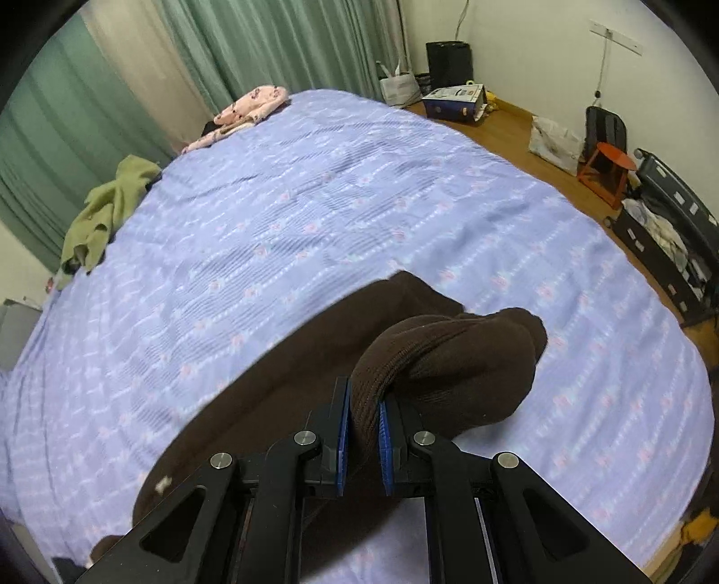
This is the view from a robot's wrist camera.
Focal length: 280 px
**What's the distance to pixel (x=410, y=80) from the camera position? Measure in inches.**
62.2in.

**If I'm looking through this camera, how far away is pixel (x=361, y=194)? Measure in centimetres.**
42.4cm.

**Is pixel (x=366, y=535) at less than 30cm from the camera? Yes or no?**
Yes.

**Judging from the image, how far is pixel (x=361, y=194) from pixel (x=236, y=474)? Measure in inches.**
17.0in.

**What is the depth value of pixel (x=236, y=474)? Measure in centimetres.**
6.0cm.

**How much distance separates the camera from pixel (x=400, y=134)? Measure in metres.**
0.515m.

